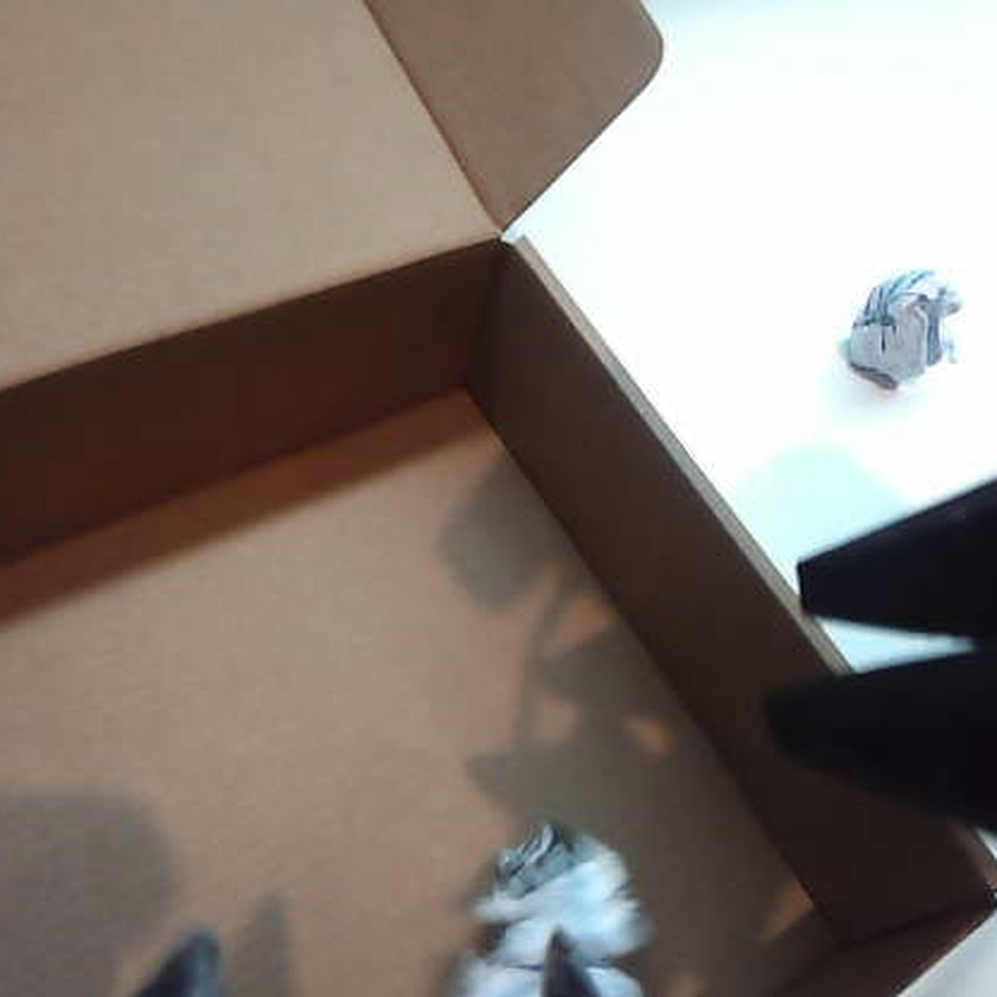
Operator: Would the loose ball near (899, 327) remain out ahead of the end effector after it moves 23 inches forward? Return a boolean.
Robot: False
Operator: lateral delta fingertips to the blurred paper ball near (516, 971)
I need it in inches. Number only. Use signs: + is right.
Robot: 0.6
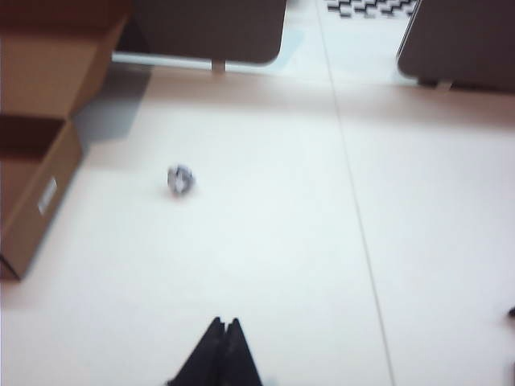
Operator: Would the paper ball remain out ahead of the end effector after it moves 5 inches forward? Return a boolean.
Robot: True
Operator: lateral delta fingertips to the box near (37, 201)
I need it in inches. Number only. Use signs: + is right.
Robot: -8.8
